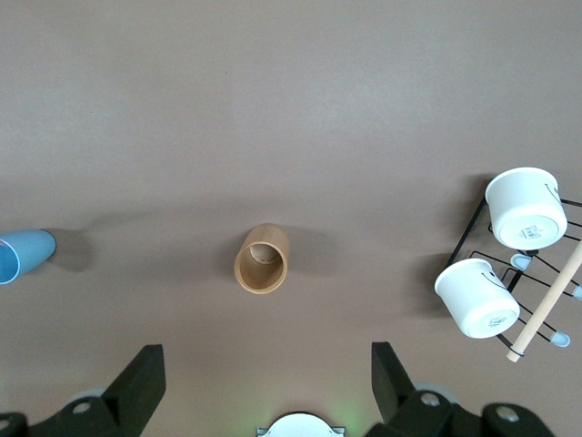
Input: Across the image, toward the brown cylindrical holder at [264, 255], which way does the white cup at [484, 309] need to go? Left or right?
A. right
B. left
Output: B
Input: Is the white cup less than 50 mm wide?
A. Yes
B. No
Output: B
